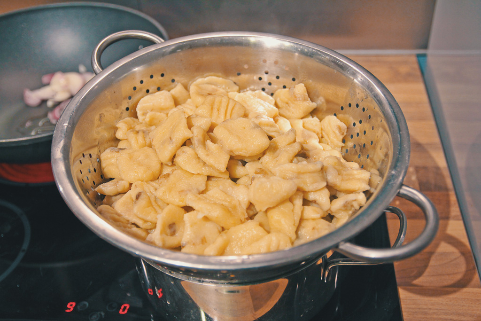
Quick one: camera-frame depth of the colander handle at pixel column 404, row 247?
272 mm.
